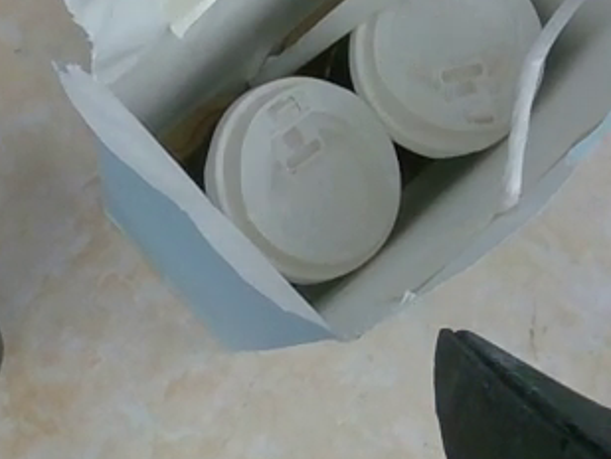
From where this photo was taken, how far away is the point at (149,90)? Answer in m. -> 0.309
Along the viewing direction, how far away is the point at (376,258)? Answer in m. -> 0.385
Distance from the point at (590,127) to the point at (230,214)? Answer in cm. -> 15.0
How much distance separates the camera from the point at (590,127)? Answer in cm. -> 25.9
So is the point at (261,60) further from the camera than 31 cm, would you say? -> Yep.
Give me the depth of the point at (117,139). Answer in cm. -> 22.8
